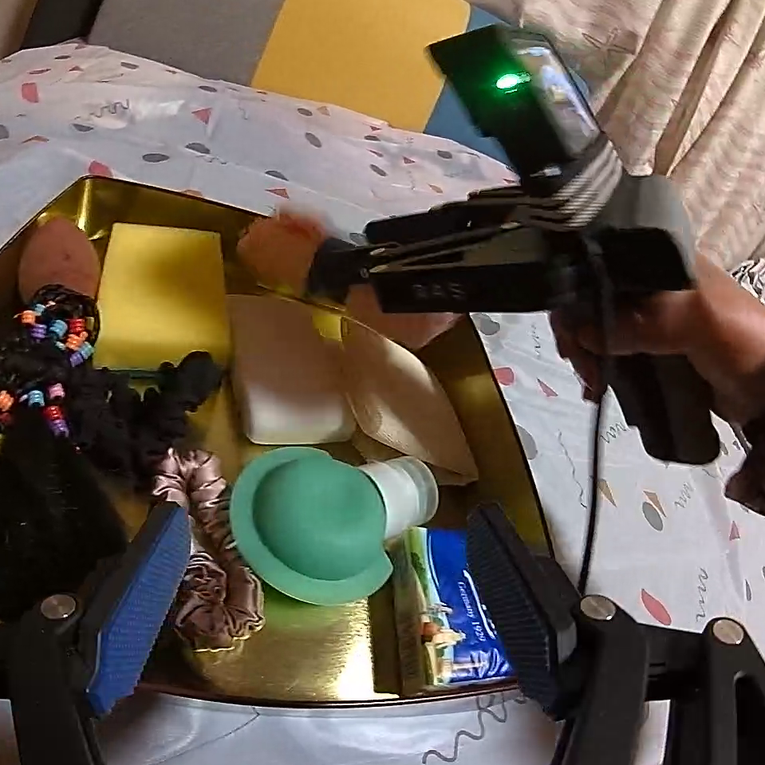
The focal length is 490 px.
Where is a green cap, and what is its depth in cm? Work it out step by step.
Location: (305, 514)
Endpoints: (233, 534), (385, 518)
Size in the image = √((385 - 233)² + (534 - 518)²) = 153 px
Real size ≈ 6.0 cm
Distance from the camera = focal length · real size / size in the image = 490 · 6.0 / 153 = 19.2 cm
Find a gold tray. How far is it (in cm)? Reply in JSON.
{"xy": [331, 662], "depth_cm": 17.2}
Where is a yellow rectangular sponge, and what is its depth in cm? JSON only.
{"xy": [163, 302], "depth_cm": 23.7}
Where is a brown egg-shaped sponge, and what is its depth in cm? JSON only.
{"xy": [61, 255], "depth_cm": 21.6}
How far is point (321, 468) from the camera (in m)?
0.198
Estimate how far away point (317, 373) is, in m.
0.256
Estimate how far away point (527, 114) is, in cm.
13.2
